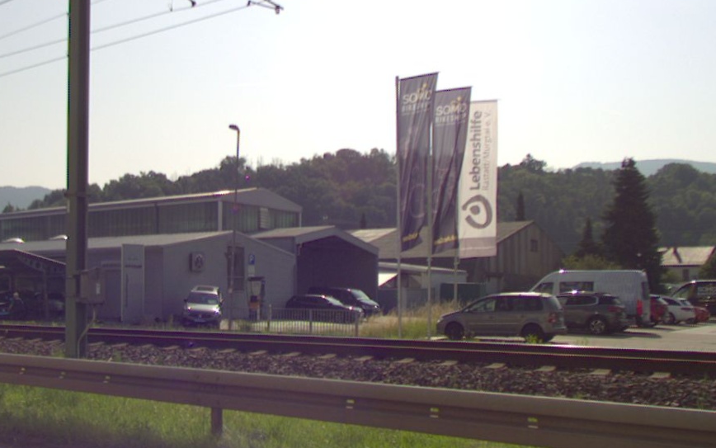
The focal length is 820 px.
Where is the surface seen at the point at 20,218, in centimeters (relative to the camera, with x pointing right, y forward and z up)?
(-2792, 6490, 64)

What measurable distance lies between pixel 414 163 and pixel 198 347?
650 inches

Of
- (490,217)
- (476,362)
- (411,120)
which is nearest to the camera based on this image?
(476,362)

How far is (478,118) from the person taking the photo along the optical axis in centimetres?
3392

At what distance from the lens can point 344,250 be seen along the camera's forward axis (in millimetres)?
63709

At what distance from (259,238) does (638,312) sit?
24.5 m

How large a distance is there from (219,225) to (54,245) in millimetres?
11325

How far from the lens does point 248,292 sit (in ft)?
149

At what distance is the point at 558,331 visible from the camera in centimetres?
2886

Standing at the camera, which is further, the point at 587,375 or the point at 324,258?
the point at 324,258

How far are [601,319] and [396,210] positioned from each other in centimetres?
1057

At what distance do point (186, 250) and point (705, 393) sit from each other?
35752mm

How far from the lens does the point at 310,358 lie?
11663 millimetres

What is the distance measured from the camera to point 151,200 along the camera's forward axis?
57.8 metres

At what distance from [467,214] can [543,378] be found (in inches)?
939

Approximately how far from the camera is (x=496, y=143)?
110 feet

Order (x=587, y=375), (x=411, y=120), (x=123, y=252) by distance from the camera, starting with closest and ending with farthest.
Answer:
(x=587, y=375)
(x=411, y=120)
(x=123, y=252)

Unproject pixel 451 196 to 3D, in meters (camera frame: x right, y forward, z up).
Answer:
(3.26, 30.90, 0.94)

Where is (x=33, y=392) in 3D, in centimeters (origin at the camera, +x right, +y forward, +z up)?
(-386, 927, -195)

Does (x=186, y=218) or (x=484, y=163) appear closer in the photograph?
(x=484, y=163)

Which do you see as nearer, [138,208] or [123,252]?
[123,252]

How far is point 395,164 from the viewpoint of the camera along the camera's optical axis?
29838 mm

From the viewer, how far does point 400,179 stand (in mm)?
29636
